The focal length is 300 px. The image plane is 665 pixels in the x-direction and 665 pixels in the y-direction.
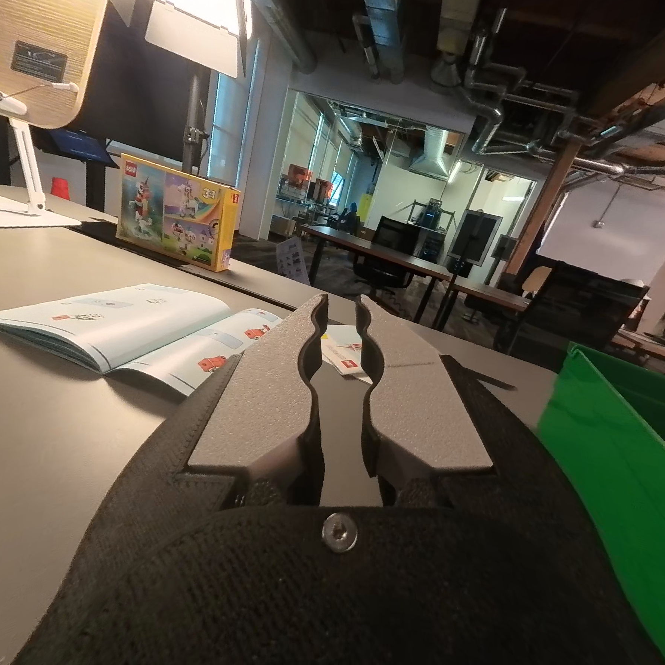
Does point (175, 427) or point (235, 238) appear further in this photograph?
point (235, 238)

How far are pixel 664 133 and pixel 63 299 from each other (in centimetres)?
509.5

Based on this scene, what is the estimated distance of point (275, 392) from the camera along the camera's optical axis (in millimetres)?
83

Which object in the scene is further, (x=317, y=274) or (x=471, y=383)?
(x=317, y=274)

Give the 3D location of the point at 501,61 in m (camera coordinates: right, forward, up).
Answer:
(2.089, 3.534, 3.334)

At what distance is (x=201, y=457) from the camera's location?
6.8 centimetres

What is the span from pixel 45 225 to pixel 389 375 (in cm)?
65.4

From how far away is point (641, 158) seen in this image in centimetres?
423.4

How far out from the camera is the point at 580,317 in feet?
5.346

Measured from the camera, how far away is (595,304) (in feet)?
5.140

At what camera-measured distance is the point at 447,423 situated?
2.87 inches

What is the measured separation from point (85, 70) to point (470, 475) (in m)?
0.648

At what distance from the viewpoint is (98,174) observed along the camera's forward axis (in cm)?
159.8

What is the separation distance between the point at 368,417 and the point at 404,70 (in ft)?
17.000

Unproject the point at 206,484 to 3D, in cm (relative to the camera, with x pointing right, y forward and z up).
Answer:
(-2.5, 6.3, -3.1)

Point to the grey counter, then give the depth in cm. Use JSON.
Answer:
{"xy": [54, 412], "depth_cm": 19.1}

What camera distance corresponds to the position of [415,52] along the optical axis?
12.948 feet

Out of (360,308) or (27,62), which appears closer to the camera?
(360,308)
